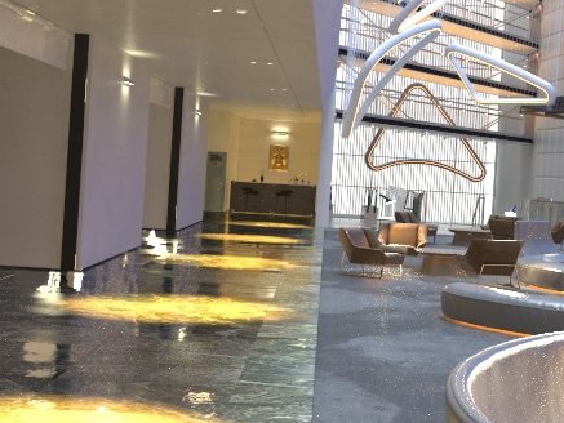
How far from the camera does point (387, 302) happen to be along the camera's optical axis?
14.9 m

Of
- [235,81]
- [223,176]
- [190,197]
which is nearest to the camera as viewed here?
[235,81]

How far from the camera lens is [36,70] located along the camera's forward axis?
16.8m

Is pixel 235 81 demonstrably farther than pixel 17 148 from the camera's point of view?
Yes

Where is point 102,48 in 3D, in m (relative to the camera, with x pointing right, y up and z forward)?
(-2.68, 2.46, 17.39)

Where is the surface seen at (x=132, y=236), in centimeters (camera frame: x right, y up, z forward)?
(-272, -45, 2121)

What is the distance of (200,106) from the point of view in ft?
101

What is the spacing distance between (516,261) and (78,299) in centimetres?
716

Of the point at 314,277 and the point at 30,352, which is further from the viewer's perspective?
the point at 314,277

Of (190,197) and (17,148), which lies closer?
(17,148)

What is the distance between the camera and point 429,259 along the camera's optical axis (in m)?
19.3

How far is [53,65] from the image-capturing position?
1595cm

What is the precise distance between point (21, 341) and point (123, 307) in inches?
106

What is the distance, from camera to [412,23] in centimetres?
3164

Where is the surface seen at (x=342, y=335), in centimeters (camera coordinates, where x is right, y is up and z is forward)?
(62, -126, 1167)

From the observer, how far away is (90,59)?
54.9ft

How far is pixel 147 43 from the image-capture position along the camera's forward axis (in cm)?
1765

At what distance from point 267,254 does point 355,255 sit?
12.8 ft

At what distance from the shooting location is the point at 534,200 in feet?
196

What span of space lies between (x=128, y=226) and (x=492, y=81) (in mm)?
38410

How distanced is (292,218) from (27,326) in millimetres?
26457

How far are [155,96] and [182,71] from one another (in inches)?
96.4

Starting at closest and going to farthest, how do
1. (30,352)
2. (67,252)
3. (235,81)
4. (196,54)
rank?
(30,352)
(67,252)
(196,54)
(235,81)
